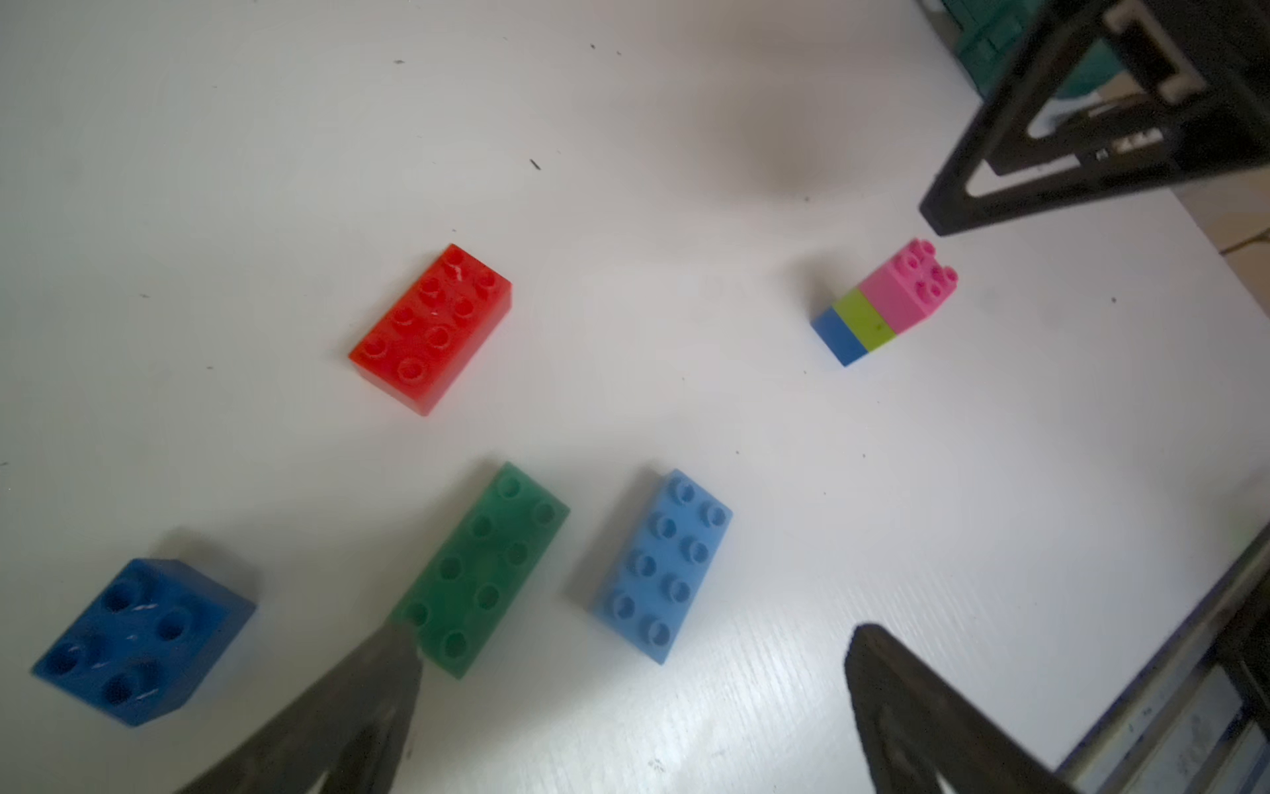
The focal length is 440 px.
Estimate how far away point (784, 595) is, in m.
0.205
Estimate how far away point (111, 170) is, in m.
0.184
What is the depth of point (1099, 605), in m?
0.253
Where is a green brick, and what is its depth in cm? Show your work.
Position in the image: (456, 602)
Edge pixels: (445, 542), (515, 595)
Size in the image = √((515 − 445)² + (595 − 542)²) = 88 px
Physical size ≈ 3.0 cm
Distance = focal length × physical size ÷ size in the image = 440 × 3.0 ÷ 88 = 15.0 cm
